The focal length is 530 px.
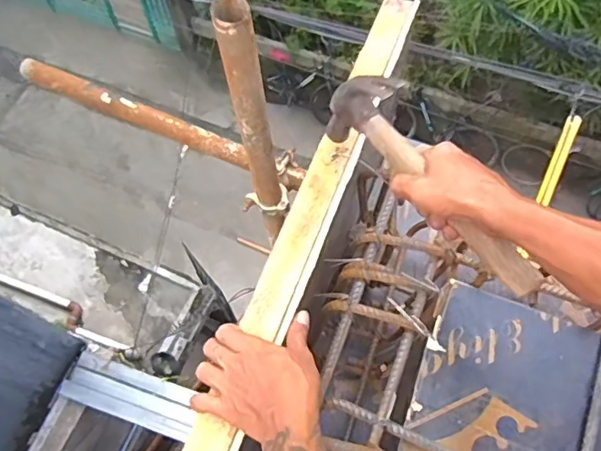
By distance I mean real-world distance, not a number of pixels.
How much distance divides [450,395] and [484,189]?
266 millimetres

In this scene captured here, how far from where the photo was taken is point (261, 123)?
2.597 feet

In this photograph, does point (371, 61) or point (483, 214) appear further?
point (371, 61)

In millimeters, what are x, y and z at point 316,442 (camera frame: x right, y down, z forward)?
(12, 169, 412)

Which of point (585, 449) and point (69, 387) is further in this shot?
point (69, 387)

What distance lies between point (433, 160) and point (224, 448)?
337mm

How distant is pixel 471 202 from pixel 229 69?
1.219ft

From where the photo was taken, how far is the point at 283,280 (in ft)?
1.860

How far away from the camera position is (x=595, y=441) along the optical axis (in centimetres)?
57.7

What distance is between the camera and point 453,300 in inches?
25.44

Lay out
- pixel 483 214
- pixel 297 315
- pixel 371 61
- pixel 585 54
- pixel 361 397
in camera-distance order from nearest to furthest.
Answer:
1. pixel 483 214
2. pixel 297 315
3. pixel 371 61
4. pixel 361 397
5. pixel 585 54

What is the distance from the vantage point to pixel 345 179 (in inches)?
24.40

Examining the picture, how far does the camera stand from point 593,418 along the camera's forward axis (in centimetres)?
58.4

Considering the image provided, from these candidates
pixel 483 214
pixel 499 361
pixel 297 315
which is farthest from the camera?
pixel 499 361

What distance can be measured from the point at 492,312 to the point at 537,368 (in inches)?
3.13

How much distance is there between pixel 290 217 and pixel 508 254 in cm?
23.0

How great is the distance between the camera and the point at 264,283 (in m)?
0.572

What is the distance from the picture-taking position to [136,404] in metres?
2.491

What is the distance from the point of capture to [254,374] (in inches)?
19.12

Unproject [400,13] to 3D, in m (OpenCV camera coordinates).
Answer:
(0.134, -0.284, 0.711)

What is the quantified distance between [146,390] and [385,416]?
220.8 cm

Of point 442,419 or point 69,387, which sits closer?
point 442,419

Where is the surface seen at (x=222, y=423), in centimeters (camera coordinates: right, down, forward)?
(-7.4, 18.9, 51.0)
